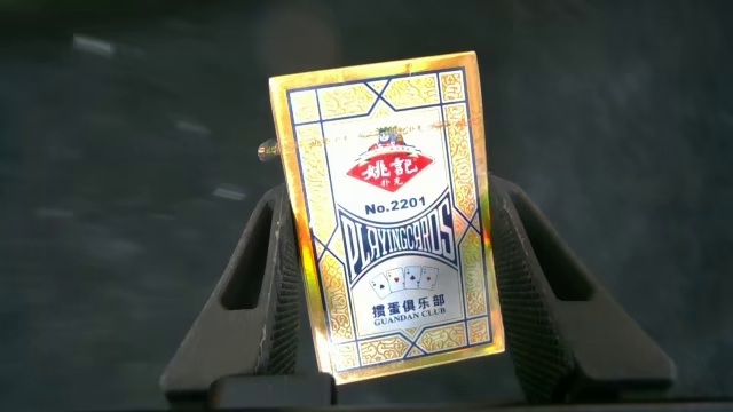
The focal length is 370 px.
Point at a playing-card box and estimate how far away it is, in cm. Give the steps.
Location: (380, 121)
Endpoints: (371, 64), (414, 368)
Size in pixels = sqrt((414 - 371)^2 + (368 - 64)^2) = 307 px
Actual size: about 8.6 cm
Depth = focal length * actual size / size in pixels = 370 * 8.6 / 307 = 10.4 cm
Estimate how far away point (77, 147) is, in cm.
17.2
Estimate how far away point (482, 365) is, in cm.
21.2
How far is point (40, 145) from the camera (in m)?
0.169
